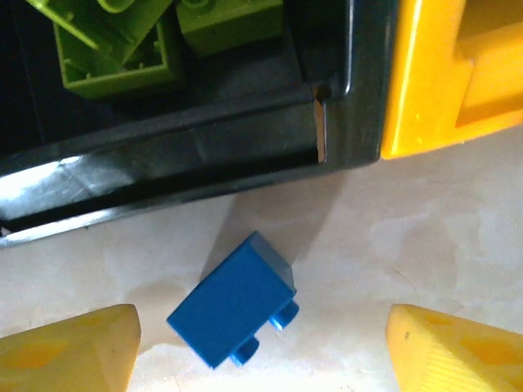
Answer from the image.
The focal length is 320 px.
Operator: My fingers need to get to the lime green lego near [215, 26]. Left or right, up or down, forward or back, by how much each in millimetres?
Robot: It needs 14 mm to the left, 77 mm up and 40 mm forward.
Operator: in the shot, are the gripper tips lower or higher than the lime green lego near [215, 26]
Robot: The gripper tips are lower in the shot.
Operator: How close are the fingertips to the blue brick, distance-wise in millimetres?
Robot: Around 13 mm to the blue brick.
